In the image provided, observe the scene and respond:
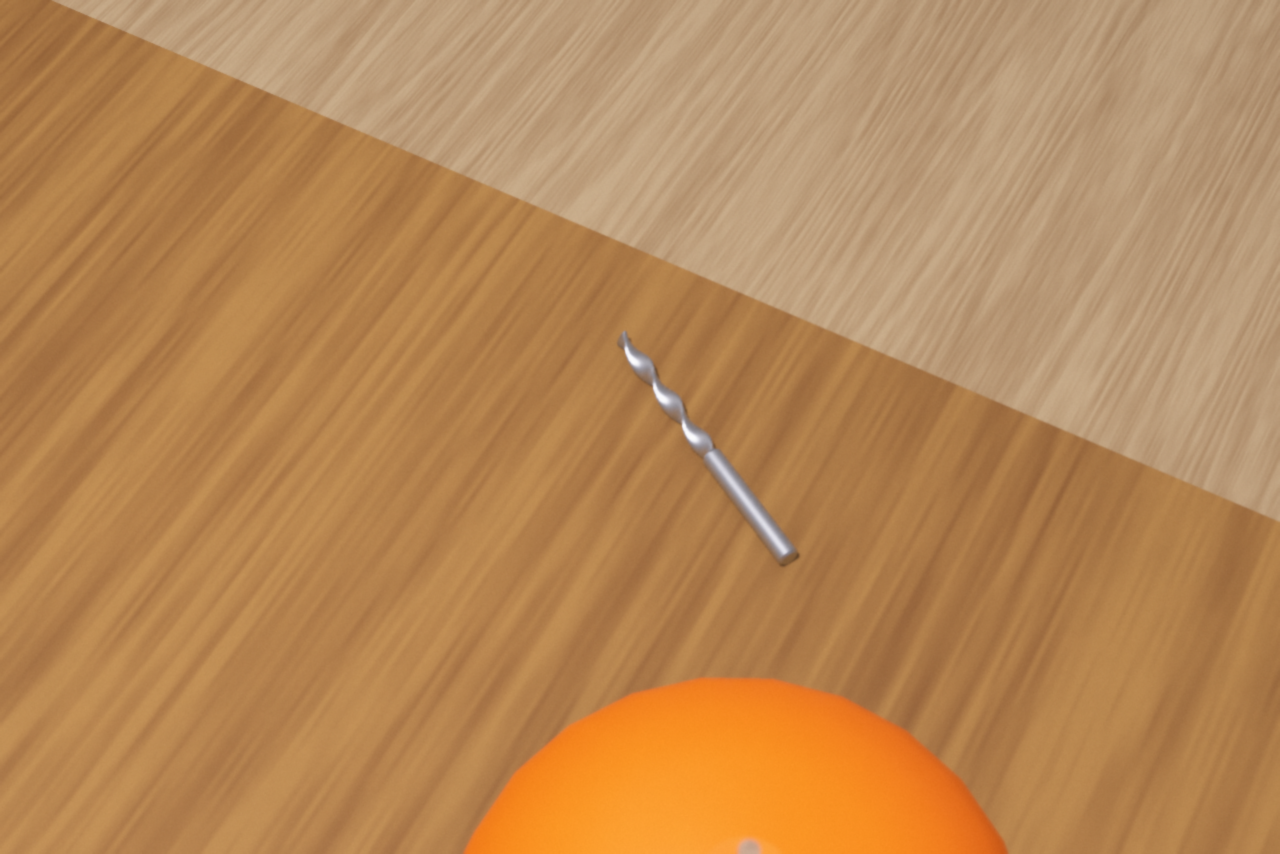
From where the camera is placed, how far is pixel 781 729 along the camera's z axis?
22.9 centimetres

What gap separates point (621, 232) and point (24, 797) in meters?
0.144

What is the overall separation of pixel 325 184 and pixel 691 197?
0.069 meters

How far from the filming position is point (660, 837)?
21.8cm

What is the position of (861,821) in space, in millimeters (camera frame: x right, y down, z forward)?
(25, 45, 220)

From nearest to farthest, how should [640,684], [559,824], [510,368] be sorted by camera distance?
[559,824] < [640,684] < [510,368]

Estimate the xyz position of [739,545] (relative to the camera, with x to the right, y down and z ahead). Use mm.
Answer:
(17, 20, 318)

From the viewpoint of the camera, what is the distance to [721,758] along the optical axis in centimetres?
22.4

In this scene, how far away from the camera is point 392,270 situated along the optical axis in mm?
350

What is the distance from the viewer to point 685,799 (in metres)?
0.221

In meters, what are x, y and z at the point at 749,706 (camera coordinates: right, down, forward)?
(0.013, 0.034, 0.233)

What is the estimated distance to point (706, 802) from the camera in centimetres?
22.0

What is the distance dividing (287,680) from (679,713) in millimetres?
95

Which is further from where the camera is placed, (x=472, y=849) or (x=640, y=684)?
(x=640, y=684)

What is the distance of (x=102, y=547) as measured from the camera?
12.56 inches

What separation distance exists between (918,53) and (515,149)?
8.3 centimetres

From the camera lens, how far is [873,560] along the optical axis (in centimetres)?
31.6

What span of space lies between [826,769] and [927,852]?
1.5 centimetres

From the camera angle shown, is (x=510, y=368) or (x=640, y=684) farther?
(x=510, y=368)

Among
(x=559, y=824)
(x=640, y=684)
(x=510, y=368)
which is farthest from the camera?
(x=510, y=368)

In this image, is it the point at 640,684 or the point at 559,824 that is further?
the point at 640,684

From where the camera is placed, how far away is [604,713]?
0.797 ft

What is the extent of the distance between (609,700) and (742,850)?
9.9cm
